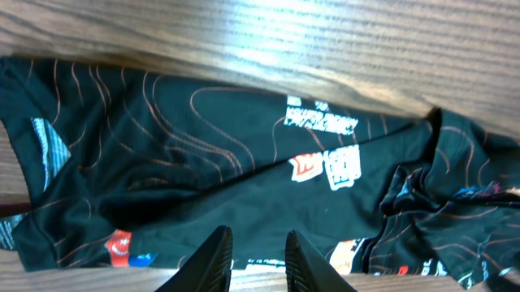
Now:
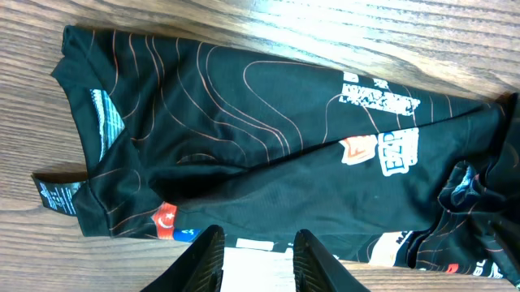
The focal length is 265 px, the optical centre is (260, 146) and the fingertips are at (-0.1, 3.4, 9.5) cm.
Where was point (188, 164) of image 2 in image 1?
[140, 190]
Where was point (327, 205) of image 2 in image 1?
[281, 221]
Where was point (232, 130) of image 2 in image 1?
[184, 154]
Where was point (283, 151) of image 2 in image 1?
[235, 171]
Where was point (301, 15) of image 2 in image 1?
[244, 44]
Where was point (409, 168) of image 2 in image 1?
[353, 181]
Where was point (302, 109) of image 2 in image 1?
[250, 132]
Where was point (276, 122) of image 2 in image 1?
[227, 144]
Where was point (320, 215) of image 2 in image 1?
[276, 230]
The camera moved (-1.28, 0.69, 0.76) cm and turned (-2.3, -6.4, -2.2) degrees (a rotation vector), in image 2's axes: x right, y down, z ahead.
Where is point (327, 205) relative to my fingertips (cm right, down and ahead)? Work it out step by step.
Match in image 1: (281, 221)
Lens distortion: small
With the camera's turn undone = (281, 221) rotated by (2.3, 6.4, 2.2) degrees = (308, 212)
Shift in x = 308 - 327 = -19 px
Pixels from centre = 308 - 260 = 48 px
Depth = (focal length * move right - pixels from centre * move ahead) / shift = (265 * (-1.28) - 48 * 0.76) / (-19) = (-339.2 - 36.48) / (-19) = -375.68 / (-19) = 19.8 cm
Right of the camera = (x - centre x) * depth / focal length = (327 - 260) * 19.8 / 265 = 5.0 cm
Down from the camera = (y - centre y) * depth / focal length = (205 - 146) * 19.8 / 265 = 4.4 cm
From the fingertips = (right, down, depth) - fingertips = (5.0, 4.4, 19.8) - (-0.1, 3.4, 9.5) = (5.1, 1.0, 10.3) cm
Between the fingers? no
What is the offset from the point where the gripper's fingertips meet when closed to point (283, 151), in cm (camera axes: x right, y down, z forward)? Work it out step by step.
Match in image 1: (235, 171)
Lens distortion: small
With the camera's turn undone = (235, 171) rotated by (2.3, 6.4, 2.2) degrees = (264, 160)
Shift in x = 264 - 283 = -19 px
Pixels from centre = 264 - 260 = 4 px
Depth = (focal length * move right - pixels from centre * move ahead) / shift = (265 * (-1.28) - 4 * 0.76) / (-19) = (-339.2 - 3.04) / (-19) = -342.24 / (-19) = 18.0 cm
Right of the camera = (x - centre x) * depth / focal length = (283 - 260) * 18.0 / 265 = 1.6 cm
Down from the camera = (y - centre y) * depth / focal length = (151 - 146) * 18.0 / 265 = 0.3 cm
From the fingertips = (right, down, depth) - fingertips = (1.6, 0.3, 18.0) - (-0.1, 3.4, 9.5) = (1.7, -3.1, 8.5) cm
Between the fingers? no
